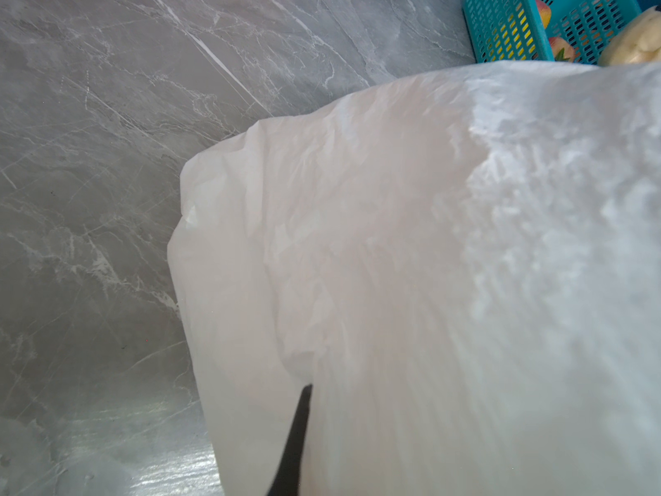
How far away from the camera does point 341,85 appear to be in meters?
0.357

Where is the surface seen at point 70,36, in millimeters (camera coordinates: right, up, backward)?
(-256, 195, -259)

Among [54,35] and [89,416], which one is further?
[54,35]

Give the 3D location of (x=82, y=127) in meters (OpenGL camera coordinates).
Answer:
(-0.228, 0.104, -0.244)

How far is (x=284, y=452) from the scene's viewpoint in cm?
6.6

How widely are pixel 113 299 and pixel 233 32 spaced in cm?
30.3

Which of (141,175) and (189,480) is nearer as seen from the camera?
(189,480)

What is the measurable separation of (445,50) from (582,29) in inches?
11.10

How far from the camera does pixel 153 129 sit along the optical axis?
265 mm

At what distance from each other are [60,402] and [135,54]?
30.4 cm

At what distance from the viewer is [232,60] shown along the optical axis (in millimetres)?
312

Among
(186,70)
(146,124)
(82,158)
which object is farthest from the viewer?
(186,70)

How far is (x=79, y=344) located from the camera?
0.210 metres

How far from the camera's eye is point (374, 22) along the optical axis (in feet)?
1.327

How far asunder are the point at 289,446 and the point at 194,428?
0.685ft

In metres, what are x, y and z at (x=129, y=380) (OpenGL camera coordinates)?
(-0.159, -0.098, -0.216)

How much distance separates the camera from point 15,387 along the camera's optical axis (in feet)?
0.632

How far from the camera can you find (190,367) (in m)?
0.232

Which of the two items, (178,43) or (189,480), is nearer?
(189,480)

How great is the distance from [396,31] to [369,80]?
4.33 inches

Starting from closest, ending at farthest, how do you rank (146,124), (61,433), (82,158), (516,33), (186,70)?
(61,433) < (82,158) < (146,124) < (186,70) < (516,33)

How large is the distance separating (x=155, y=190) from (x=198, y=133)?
0.071m

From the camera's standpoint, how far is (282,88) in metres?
0.325
